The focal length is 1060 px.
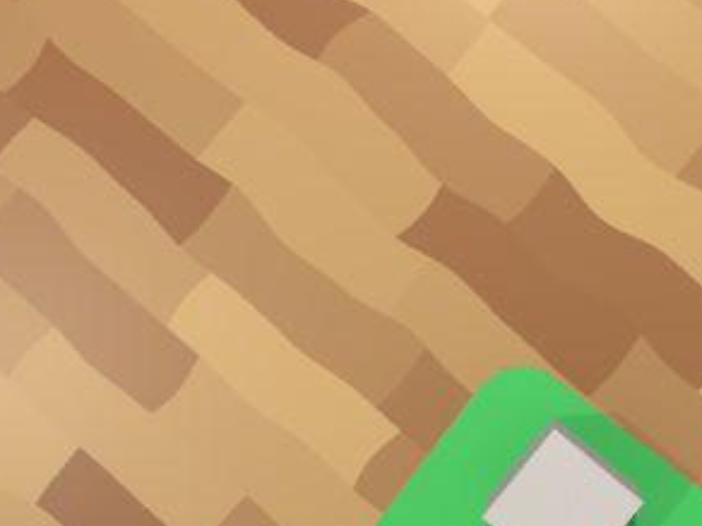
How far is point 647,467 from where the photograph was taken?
0.21m

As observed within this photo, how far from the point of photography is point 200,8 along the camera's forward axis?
0.23 meters

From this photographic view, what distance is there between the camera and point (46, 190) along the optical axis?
236 mm

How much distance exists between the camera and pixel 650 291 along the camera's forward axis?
0.21 m

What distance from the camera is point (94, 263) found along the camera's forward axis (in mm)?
234

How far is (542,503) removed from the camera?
0.635ft
